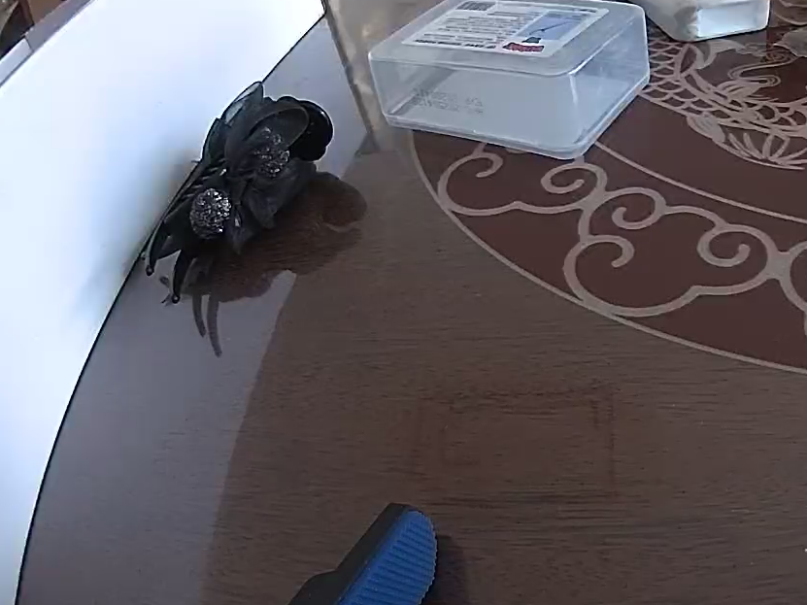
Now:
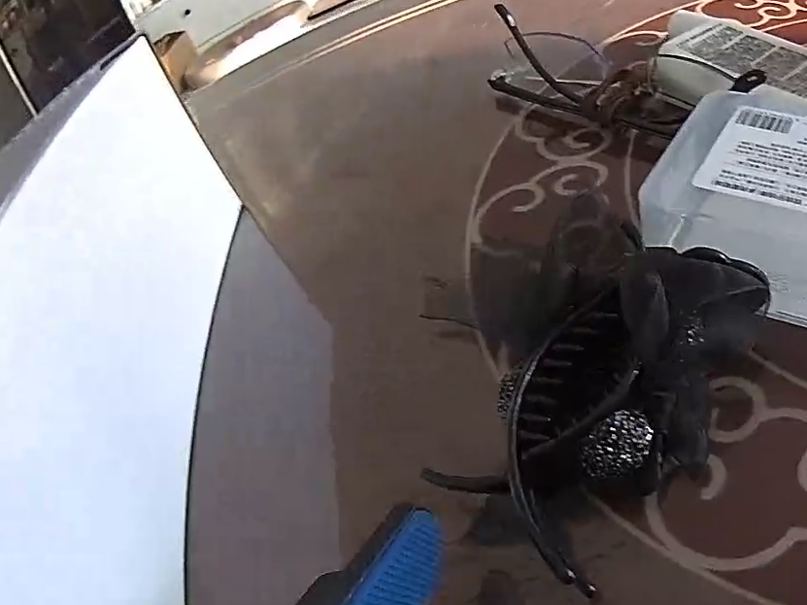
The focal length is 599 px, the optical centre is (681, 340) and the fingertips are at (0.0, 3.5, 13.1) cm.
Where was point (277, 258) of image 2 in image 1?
[345, 86]
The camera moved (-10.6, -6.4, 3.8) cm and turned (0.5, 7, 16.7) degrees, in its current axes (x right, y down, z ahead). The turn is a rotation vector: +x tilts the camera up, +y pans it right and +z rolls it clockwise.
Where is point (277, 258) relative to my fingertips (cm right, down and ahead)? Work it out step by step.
In image 1: (345, 86)
Lens distortion: too large to triangulate
Estimated depth ≈ 19.9 cm
Right of the camera ≈ -16.2 cm
Down from the camera ≈ -3.3 cm
Offset = (right, down, depth) - fingertips = (-16.2, -3.3, 19.9) - (0.0, 3.5, 13.1) = (-16.2, -6.8, 6.8) cm
Is that point where the fingertips would close? no
